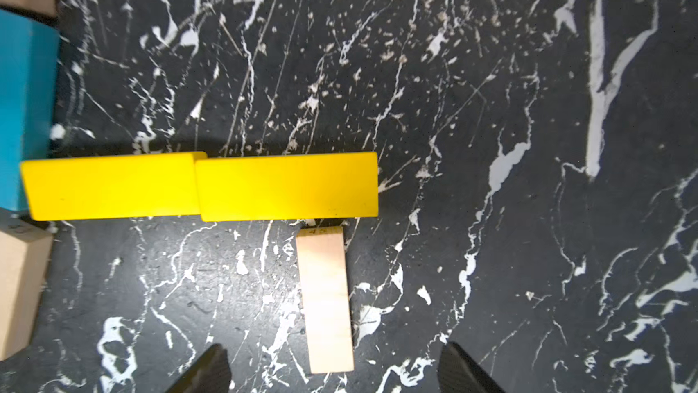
estimated width of the tan block at x=318, y=243 (centimetres) = 2.4
the tan block at x=318, y=243 length (centimetres) = 7.7
